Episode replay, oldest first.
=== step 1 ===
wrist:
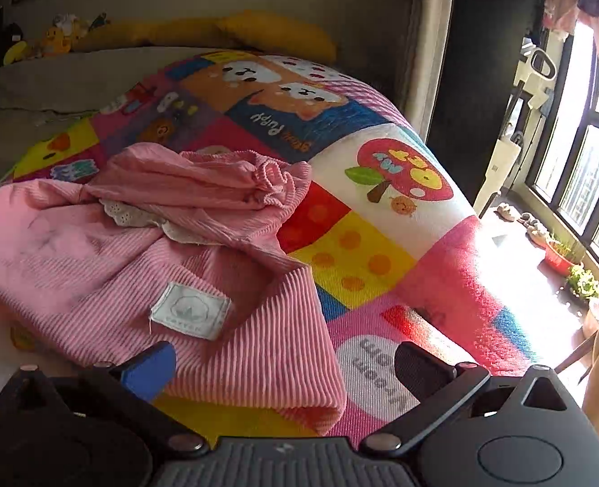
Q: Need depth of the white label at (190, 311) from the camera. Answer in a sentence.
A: The white label at (190, 311) appears at a camera distance of 8.5 inches.
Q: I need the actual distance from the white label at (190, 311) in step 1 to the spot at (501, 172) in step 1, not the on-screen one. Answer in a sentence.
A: From the white label at (190, 311) in step 1 to the spot at (501, 172) in step 1 it is 55.5 inches.
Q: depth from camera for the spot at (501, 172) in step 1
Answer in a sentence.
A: The spot at (501, 172) in step 1 lies at roughly 47.9 inches from the camera.
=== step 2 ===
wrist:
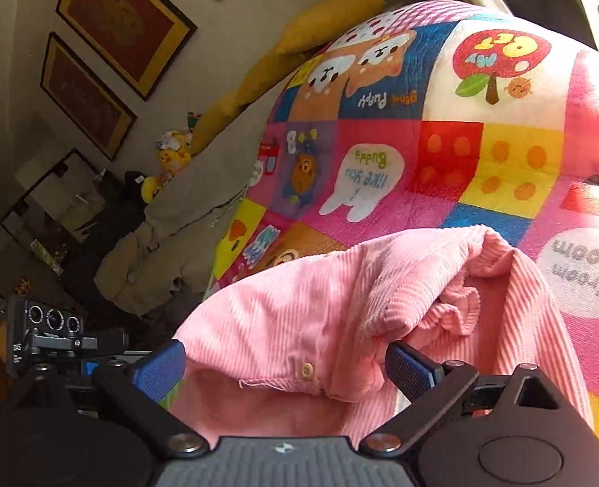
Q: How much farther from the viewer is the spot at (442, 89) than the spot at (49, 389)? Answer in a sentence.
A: Relative to the camera, the spot at (442, 89) is deeper than the spot at (49, 389) by 11.5 inches.
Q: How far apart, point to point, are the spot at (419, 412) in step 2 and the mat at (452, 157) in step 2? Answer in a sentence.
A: The direct distance between the spot at (419, 412) in step 2 and the mat at (452, 157) in step 2 works out to 13.4 inches.
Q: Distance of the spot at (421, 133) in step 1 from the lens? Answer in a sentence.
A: The picture puts the spot at (421, 133) in step 1 at a depth of 32.4 inches.
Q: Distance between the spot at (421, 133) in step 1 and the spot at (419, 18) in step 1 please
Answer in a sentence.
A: A string stretched from the spot at (421, 133) in step 1 to the spot at (419, 18) in step 1 would measure 12.3 inches.
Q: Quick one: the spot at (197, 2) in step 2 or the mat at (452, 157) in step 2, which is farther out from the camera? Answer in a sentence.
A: Comparing the spot at (197, 2) in step 2 and the mat at (452, 157) in step 2, the more distant object is the spot at (197, 2) in step 2.
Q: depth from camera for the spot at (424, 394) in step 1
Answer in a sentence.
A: The scene depth at the spot at (424, 394) in step 1 is 4.0 inches.
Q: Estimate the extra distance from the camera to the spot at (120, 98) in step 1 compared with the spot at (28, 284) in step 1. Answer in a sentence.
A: The difference in camera distance, the spot at (120, 98) in step 1 minus the spot at (28, 284) in step 1, is 17.6 inches.
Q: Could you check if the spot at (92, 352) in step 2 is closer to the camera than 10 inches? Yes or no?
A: yes
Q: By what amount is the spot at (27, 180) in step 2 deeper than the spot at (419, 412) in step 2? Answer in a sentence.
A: The spot at (27, 180) in step 2 sits deeper in the scene than the spot at (419, 412) in step 2, by 95.2 inches.
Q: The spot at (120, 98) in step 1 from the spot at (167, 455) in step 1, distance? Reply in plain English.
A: Straight-line distance, the spot at (120, 98) in step 1 to the spot at (167, 455) in step 1: 31.1 inches.
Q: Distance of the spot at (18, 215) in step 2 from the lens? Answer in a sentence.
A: Looking through the camera, the spot at (18, 215) in step 2 is about 84.0 inches away.
